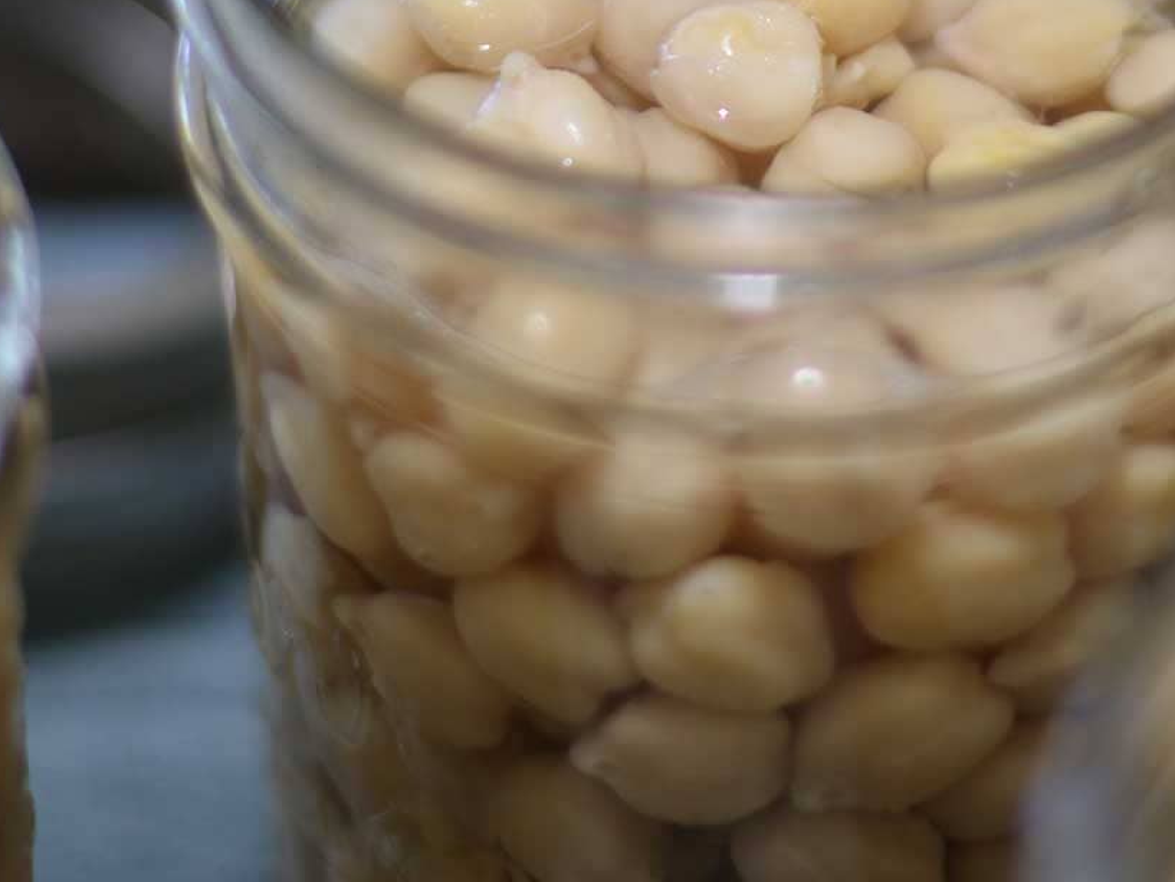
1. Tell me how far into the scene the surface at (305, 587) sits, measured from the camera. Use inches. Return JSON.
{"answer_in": 11.4}
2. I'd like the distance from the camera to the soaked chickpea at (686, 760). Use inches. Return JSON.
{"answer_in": 10.6}
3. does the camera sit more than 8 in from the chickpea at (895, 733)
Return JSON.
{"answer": true}
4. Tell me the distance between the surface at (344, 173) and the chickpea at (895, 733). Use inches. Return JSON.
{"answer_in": 2.1}
